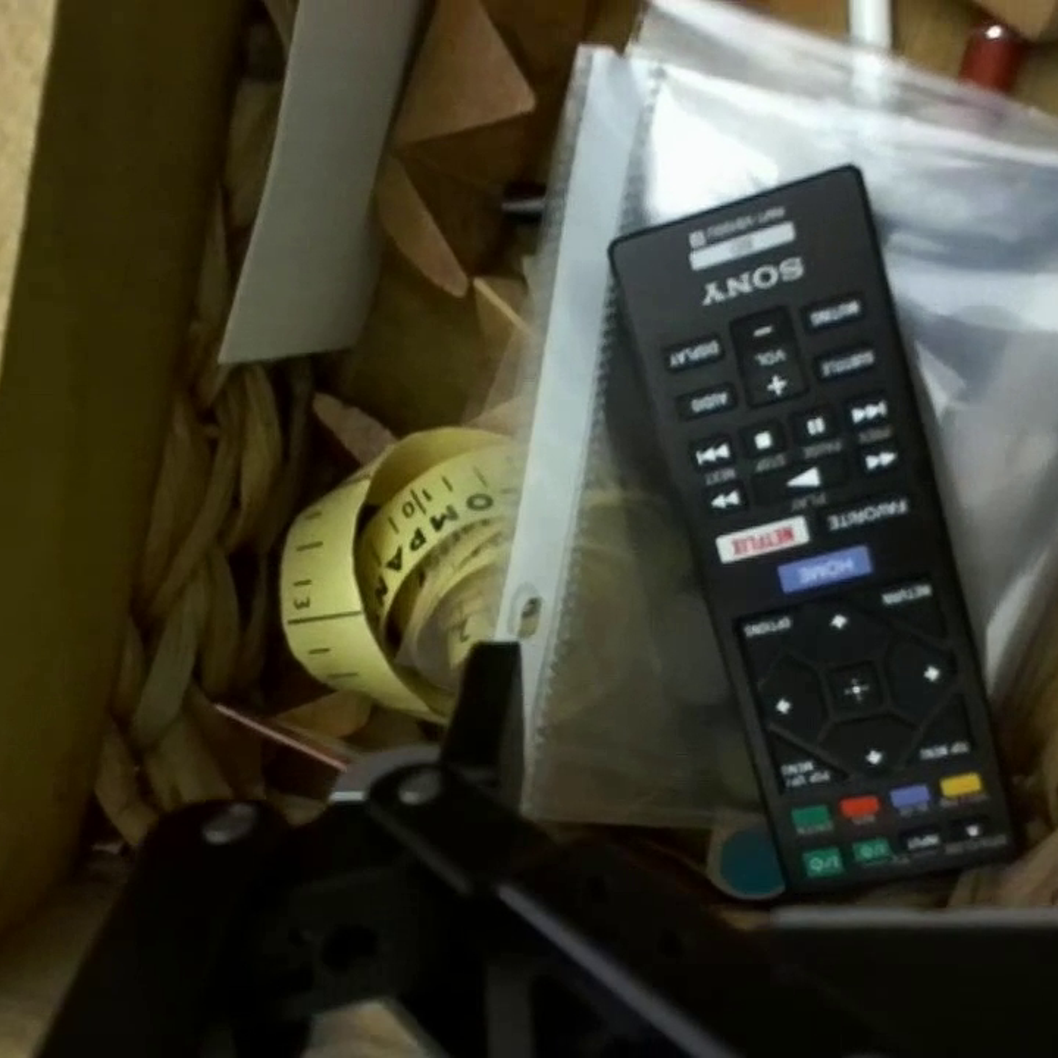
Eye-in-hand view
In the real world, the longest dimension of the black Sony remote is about 4.9 inches.
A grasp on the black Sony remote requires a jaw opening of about 1.7 inches.
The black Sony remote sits 7.3 inches from the camera.
